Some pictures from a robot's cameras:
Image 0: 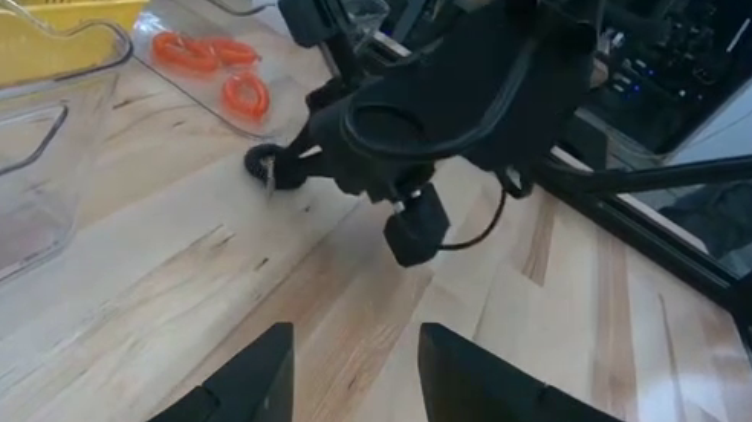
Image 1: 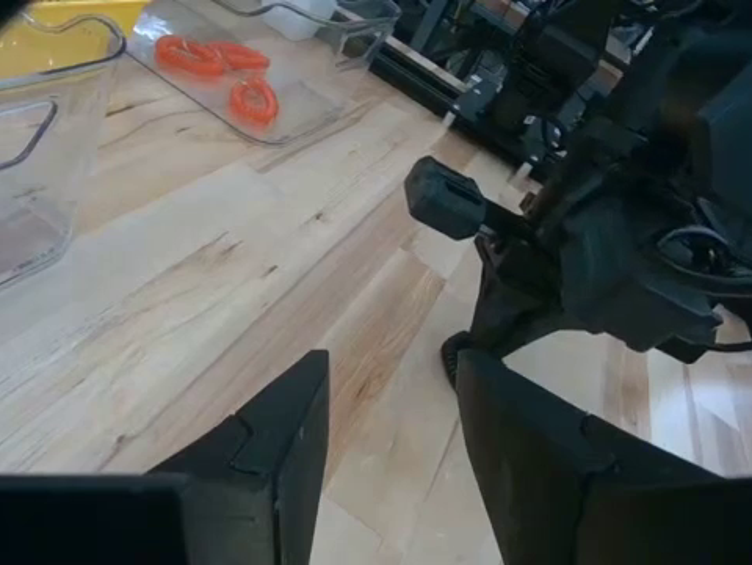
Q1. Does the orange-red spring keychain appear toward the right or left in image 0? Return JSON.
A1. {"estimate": "left"}

